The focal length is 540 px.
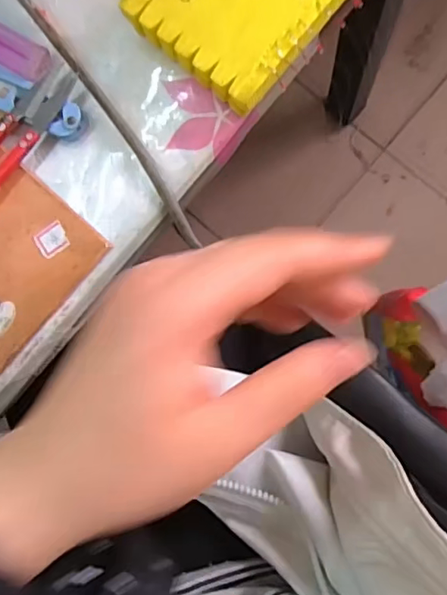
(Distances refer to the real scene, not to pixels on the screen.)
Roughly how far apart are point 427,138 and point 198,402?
877mm

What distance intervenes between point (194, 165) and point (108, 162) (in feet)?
0.145

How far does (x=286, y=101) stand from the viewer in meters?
0.885

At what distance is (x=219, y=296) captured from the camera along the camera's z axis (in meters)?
0.177

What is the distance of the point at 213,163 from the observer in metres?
0.279

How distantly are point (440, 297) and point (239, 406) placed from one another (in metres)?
0.333

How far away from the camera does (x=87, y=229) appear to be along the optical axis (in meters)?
0.280

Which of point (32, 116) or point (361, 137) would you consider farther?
point (361, 137)

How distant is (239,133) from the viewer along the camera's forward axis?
27.9 cm

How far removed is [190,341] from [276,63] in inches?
5.79

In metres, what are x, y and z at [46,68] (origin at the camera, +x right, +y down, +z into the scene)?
(-0.092, -0.119, 0.283)

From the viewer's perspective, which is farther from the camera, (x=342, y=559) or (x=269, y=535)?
(x=269, y=535)

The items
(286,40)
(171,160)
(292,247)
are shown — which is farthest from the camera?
(171,160)

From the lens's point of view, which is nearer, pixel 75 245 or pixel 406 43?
pixel 75 245

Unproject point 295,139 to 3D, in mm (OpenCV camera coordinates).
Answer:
(124, -271, 915)

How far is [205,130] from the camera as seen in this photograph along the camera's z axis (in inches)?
11.07

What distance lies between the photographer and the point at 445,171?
0.903 m

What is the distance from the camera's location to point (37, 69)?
283 millimetres

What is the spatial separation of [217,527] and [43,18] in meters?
0.296

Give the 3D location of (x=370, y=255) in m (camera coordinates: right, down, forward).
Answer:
(0.053, -0.015, 0.193)

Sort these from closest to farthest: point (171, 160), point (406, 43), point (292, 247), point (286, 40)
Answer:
point (292, 247), point (286, 40), point (171, 160), point (406, 43)

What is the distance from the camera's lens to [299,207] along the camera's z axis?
0.956 meters

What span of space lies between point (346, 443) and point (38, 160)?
22.8 centimetres
